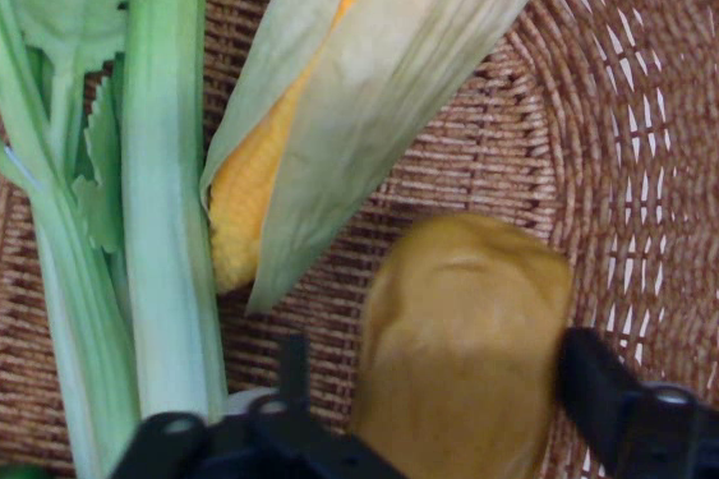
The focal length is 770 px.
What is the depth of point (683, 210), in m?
0.211
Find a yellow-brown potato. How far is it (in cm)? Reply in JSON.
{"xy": [468, 304], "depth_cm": 18.1}
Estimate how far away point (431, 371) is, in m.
0.179
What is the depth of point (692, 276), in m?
0.207
